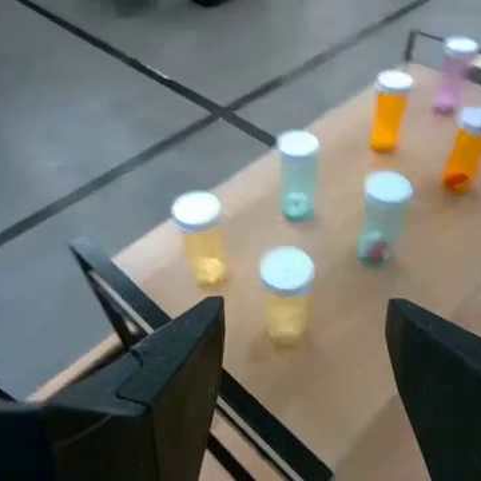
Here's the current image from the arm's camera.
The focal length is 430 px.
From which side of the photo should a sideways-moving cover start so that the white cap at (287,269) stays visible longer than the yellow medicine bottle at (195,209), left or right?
left
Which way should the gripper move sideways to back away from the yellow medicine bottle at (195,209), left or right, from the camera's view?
right
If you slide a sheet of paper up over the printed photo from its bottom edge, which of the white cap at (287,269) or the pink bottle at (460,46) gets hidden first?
the white cap
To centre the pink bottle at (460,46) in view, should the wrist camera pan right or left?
right
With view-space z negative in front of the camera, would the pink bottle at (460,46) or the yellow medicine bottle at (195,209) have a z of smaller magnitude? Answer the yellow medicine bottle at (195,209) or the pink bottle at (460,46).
the yellow medicine bottle
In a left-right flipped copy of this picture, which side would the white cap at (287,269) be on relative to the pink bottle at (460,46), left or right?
right
